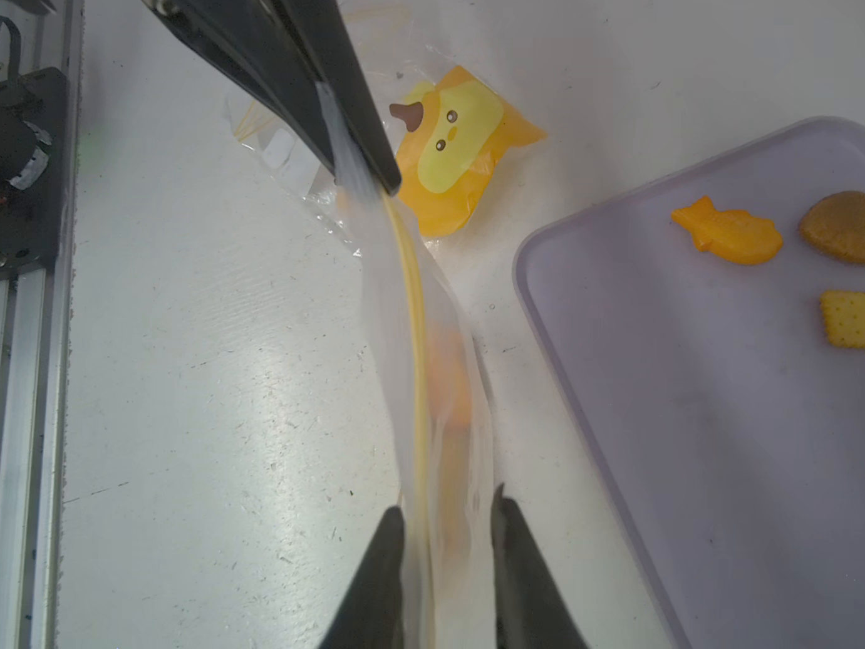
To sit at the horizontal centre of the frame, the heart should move left.
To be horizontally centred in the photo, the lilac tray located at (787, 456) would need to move left.
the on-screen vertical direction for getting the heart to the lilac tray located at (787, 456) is down
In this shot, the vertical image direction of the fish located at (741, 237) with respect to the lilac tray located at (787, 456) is up.
